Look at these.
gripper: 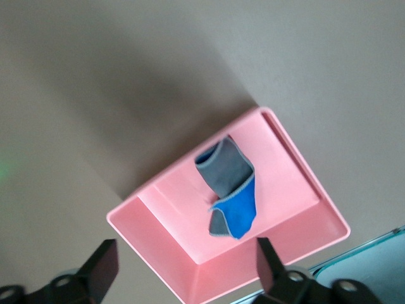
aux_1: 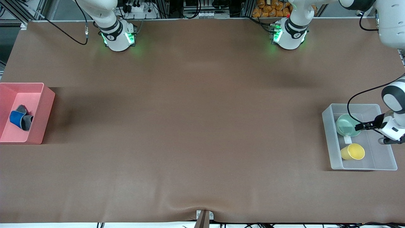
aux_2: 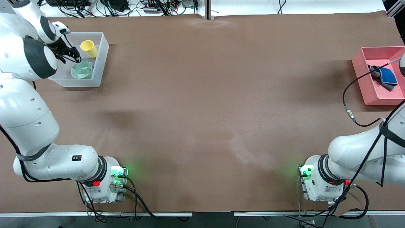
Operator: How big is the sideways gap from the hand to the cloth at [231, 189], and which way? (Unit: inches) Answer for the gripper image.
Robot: right: 2.4 inches
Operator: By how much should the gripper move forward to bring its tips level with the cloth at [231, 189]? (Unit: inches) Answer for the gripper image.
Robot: 10.5 inches
